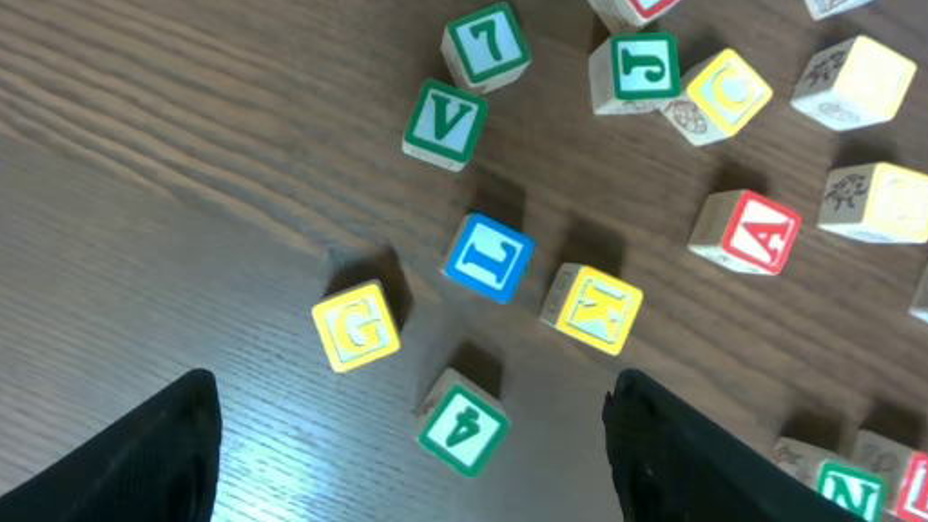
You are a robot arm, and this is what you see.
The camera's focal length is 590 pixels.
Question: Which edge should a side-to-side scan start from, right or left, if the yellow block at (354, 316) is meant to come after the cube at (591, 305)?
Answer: right

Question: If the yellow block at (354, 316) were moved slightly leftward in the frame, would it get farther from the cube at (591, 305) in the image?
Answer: yes

